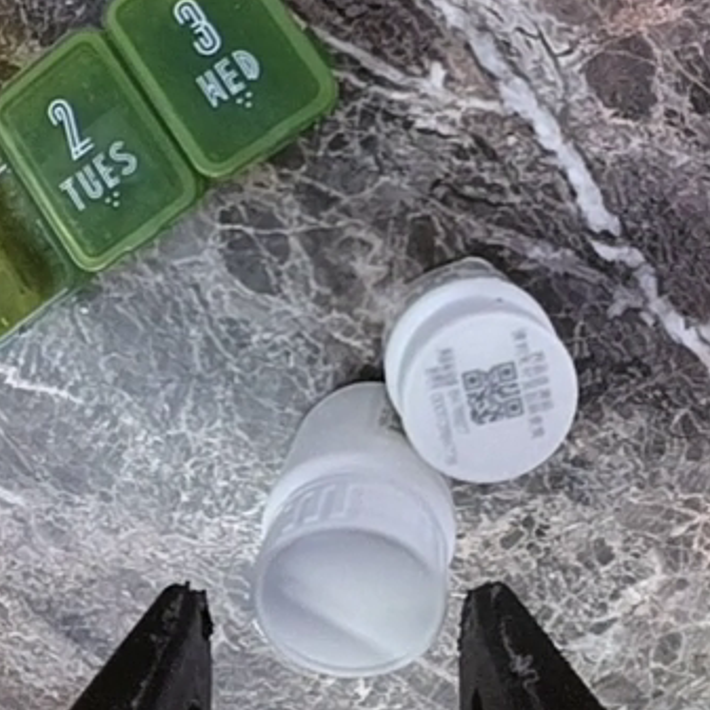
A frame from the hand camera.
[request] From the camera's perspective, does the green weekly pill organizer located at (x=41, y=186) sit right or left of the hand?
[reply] left
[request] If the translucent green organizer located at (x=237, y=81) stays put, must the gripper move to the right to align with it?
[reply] no
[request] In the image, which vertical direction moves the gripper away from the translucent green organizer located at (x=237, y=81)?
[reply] down
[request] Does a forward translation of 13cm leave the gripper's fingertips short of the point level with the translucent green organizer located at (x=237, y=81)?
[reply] no
